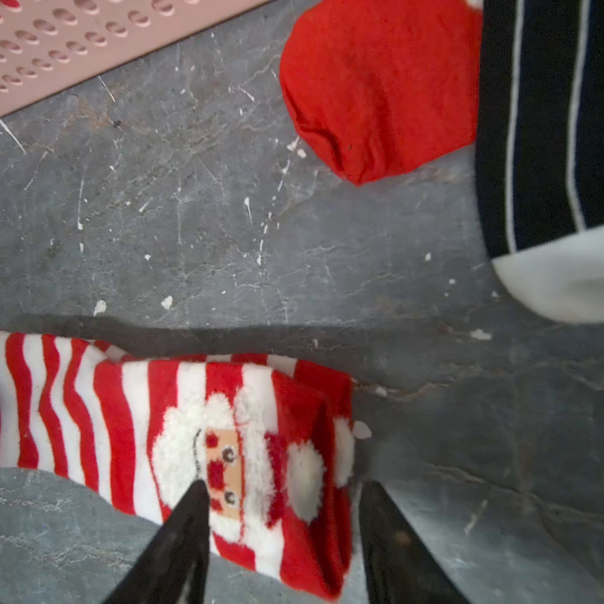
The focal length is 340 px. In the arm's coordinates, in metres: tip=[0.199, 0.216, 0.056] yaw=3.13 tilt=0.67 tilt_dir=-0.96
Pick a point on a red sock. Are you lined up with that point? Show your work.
Red sock: at (242, 422)
Where the gripper would land if lowered straight down: (307, 478)
Offset right in the picture: about -0.022 m
Offset up in the picture: about 0.014 m
Picture right, in the arm's axes = (cos(yaw), sin(yaw)) = (cos(3.13), sin(3.13)) = (-1.000, 0.012)
Picture up, in the arm's axes = (-sin(yaw), cos(yaw)) = (-0.012, -1.000)
Move = offset right * picture right + offset up * picture up = -0.022 * (-1.000, 0.012) + 0.014 * (-0.012, -1.000) = (0.022, -0.014) m
Goal = tip + move = (0.199, 0.216) + (0.022, -0.014) = (0.221, 0.202) m
Distance to move = sqrt(0.022^2 + (-0.014)^2) = 0.026 m
Lined up (within 0.02 m)? 0.026 >= 0.02, so no
